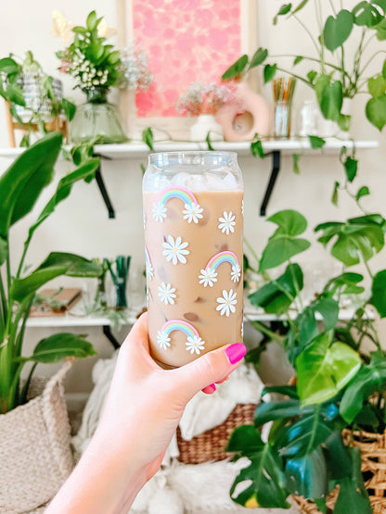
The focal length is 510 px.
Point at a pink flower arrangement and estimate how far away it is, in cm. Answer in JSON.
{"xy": [205, 98], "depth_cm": 162.8}
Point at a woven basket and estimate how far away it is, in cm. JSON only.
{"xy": [214, 438], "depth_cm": 163.1}
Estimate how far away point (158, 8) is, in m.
1.72
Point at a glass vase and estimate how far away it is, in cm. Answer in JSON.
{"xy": [96, 119], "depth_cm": 162.7}
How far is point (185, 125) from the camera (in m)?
1.76
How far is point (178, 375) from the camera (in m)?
0.91
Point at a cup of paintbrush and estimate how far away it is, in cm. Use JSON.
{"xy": [283, 106], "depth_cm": 163.0}
